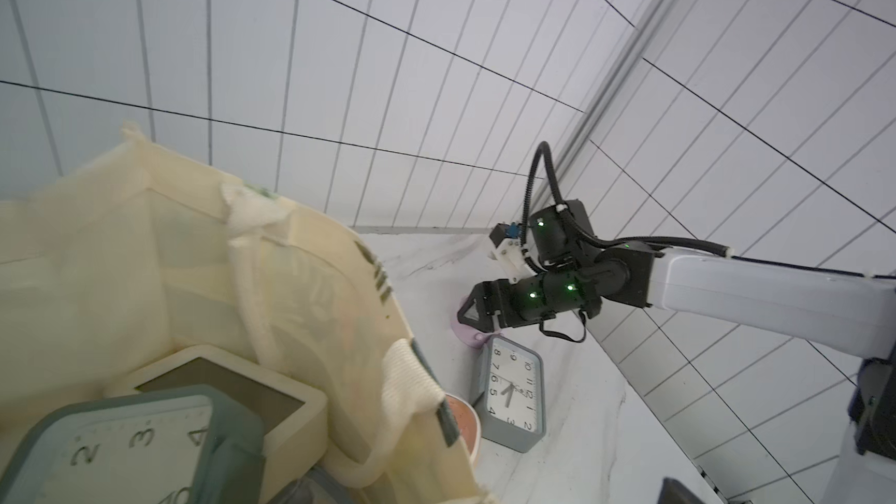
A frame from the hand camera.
Operator: To drop the green clock at <128, 484> out of the shot soonest, which way should the camera pan, left or right?
Robot: Right.
Operator: Does the green clock at <128, 484> fail to be nearer the lens than the alarm clock at <508, 391>?
Robot: No.
Operator: When the green clock at <128, 484> is dragged toward the photo's centre, which side of it trails, right or left?
Robot: Left.
Operator: With only the camera's flash as light, would the green clock at <128, 484> receive less flash light than the alarm clock at <508, 391>?
Robot: No.
